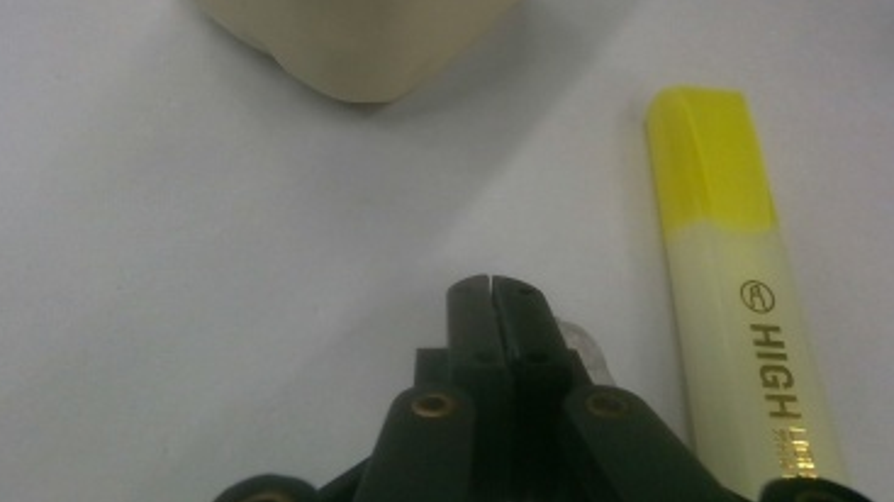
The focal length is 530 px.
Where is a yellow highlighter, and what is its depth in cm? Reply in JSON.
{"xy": [763, 430], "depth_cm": 9.6}
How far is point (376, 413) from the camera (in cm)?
10.6
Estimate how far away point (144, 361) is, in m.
0.105
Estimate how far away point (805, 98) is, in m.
0.151
